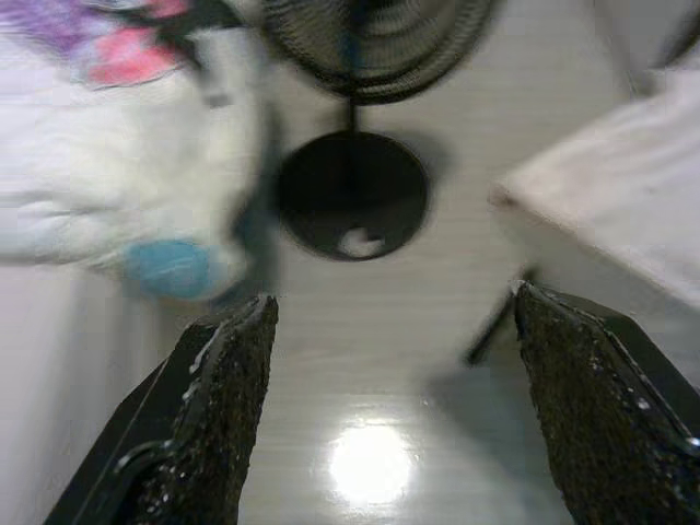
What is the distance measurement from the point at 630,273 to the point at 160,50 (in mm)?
484

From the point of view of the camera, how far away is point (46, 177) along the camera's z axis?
0.37m

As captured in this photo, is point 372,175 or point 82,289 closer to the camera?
point 82,289

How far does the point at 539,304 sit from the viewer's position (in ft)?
0.31

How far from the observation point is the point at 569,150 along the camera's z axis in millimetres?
280

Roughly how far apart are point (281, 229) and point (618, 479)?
0.83 meters

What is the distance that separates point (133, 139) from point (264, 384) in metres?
0.39

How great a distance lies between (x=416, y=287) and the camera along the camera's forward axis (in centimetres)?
84.5

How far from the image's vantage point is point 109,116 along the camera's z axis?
0.41 m

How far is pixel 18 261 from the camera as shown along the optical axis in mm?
378

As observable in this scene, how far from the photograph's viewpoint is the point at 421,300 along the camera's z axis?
84.0cm

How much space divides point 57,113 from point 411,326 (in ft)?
2.04

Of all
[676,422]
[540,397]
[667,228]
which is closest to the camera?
[676,422]

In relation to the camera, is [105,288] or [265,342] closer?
[265,342]

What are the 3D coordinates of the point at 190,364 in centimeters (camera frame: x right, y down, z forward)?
(-2.6, 1.6, 7.0)

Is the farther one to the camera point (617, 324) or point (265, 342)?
point (265, 342)

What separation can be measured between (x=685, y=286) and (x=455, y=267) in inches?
23.51

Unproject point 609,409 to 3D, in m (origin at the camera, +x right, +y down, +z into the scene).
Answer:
(0.039, 0.023, 0.068)

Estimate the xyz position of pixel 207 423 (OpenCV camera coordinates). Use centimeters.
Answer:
(-2.2, 2.4, 6.5)

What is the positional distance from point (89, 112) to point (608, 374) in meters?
0.47

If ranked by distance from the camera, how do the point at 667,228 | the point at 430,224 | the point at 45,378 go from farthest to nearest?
1. the point at 430,224
2. the point at 45,378
3. the point at 667,228

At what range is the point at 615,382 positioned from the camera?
0.07 meters

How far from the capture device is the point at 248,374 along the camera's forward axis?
86 mm
